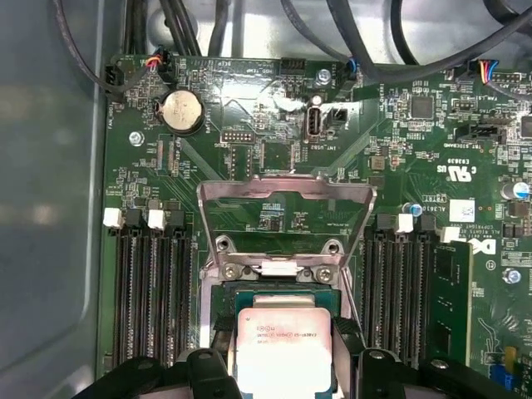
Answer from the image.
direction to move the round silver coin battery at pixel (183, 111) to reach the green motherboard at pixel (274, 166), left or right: right
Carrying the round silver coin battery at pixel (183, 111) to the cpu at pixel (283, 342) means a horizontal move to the right in the frame.
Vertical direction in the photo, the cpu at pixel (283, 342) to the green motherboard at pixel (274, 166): up.
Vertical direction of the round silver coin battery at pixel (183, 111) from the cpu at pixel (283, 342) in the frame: up
